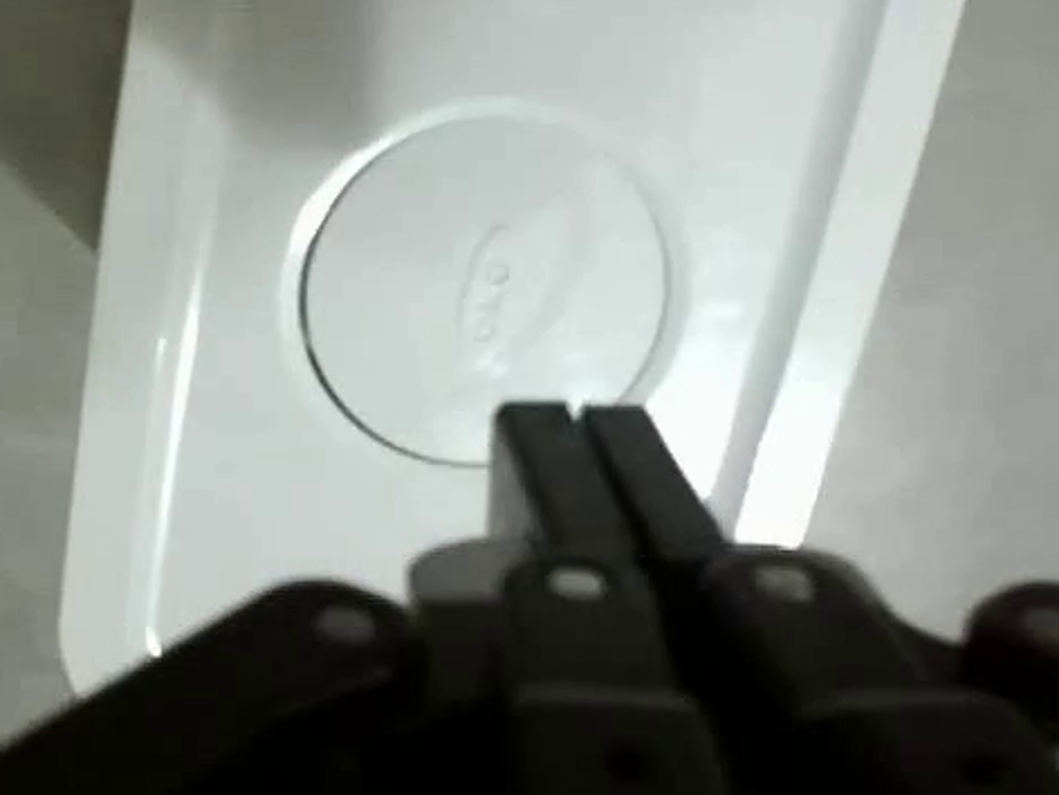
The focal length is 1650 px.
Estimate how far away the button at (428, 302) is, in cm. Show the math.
Physical size ≈ 5.1 cm
Opposite edges: (306, 356), (654, 203)
Apparent size = √((654 - 306)² + (356 - 203)²) = 380 px
Distance from the camera = focal length × physical size / apparent size = 1650 × 5.1 / 380 = 22.1 cm
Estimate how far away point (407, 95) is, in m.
0.212
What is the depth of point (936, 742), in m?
0.100
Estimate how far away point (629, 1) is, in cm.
20.9
